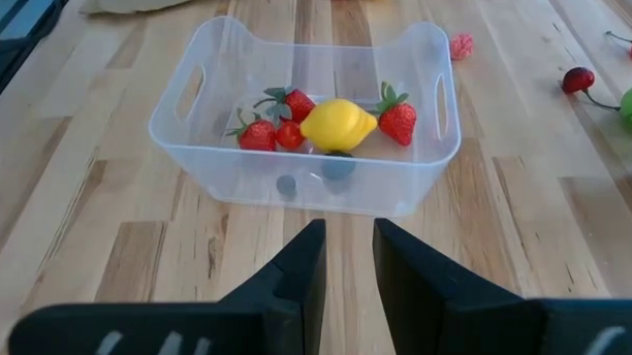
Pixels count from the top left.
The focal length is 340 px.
### I'd like the distance from the camera to the surface at (31, 65). (Unit: centimeters) Reply in plain English.
Somewhere near 38.3 cm.

### I'd like the distance from the camera to the surface at (463, 169). (Unit: centimeters) Reply in plain English.
Somewhere near 28.2 cm.

### I'd like the distance from the camera to the surface at (421, 235). (Unit: centimeters) Reply in plain English.
Somewhere near 25.3 cm.

### I'd like the distance from the camera to the surface at (246, 120). (Unit: centimeters) Reply in plain English.
Somewhere near 32.4 cm.

